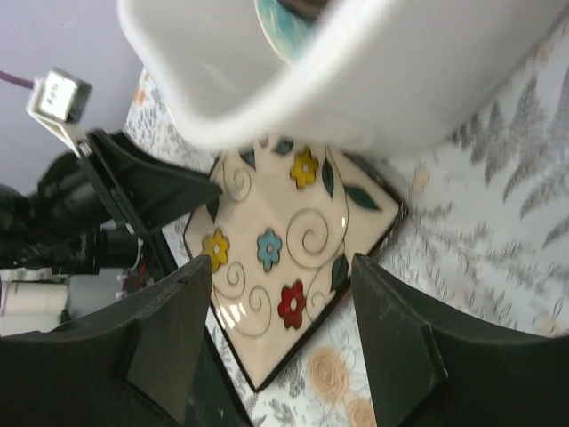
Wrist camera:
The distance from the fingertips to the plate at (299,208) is 5.9 inches.
